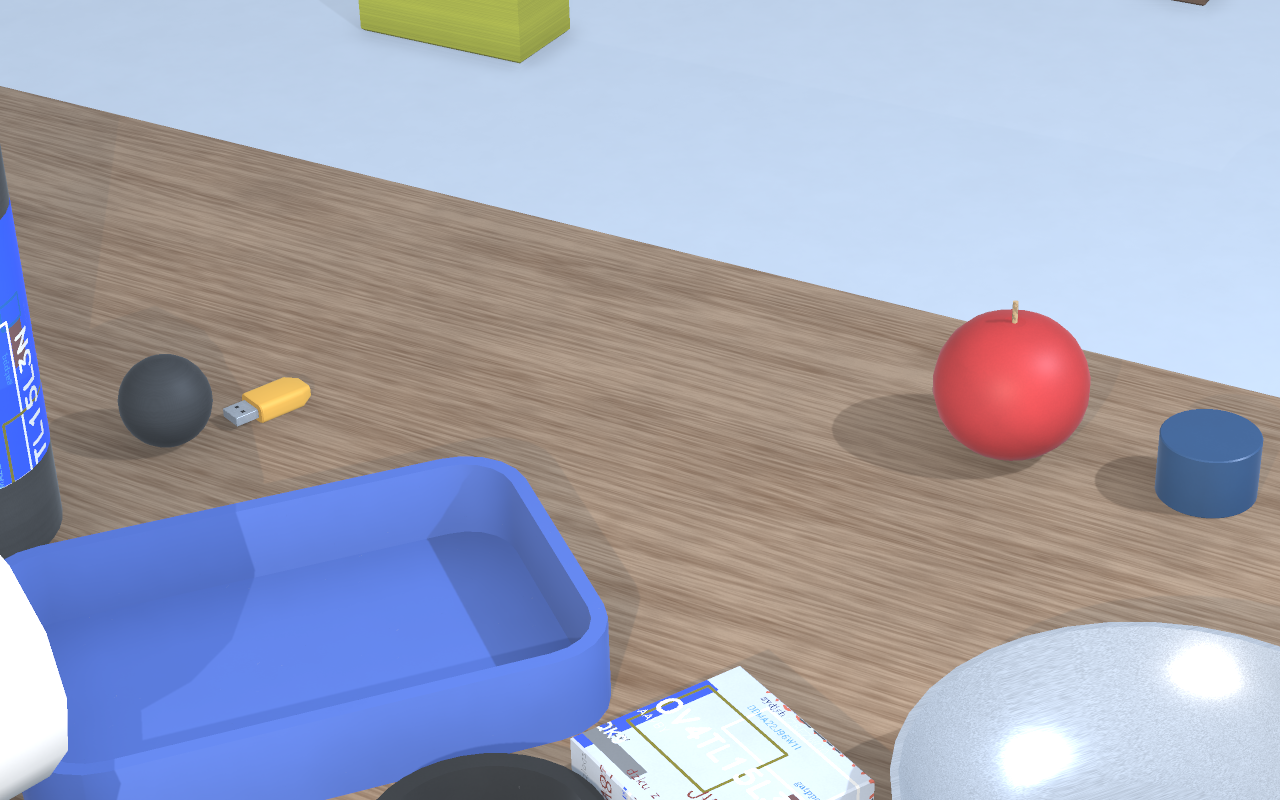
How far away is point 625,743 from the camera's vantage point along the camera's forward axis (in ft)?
3.144

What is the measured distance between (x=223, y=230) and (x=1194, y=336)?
1.731m

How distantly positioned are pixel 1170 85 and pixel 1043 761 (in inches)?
103.16

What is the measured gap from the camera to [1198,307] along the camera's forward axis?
295.9 centimetres

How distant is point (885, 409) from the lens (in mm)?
1214

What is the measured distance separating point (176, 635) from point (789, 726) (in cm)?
26.9

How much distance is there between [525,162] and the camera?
3.327m

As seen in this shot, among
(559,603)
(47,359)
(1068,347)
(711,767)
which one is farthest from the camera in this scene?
(47,359)

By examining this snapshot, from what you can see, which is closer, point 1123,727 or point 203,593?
point 1123,727

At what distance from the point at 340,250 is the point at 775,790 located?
1.723 feet

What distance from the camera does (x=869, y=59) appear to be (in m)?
3.572

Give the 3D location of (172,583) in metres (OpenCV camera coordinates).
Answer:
(-0.195, 0.077, 1.093)

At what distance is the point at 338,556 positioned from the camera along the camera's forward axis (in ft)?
3.662

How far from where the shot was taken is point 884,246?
3.106m

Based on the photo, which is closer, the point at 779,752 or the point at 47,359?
the point at 779,752

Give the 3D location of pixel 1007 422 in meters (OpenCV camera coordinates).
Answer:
(0.160, 0.010, 1.138)

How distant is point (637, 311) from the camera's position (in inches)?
51.20
